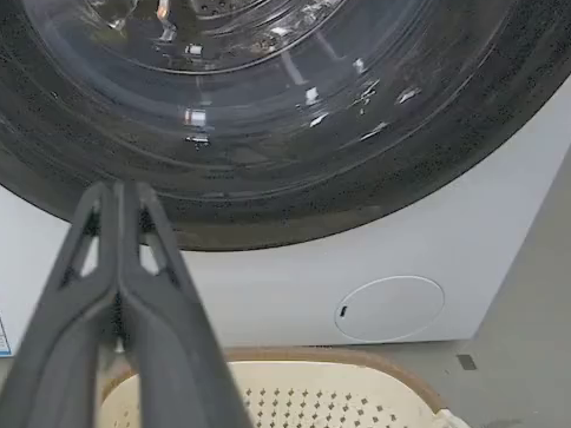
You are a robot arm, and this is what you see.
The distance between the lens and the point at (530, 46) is 42 cm.
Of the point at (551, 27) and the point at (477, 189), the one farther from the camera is the point at (477, 189).
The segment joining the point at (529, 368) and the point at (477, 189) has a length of 29 cm.
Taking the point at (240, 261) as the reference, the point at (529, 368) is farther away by 18 cm.
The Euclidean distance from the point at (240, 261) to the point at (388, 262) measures 15 cm.
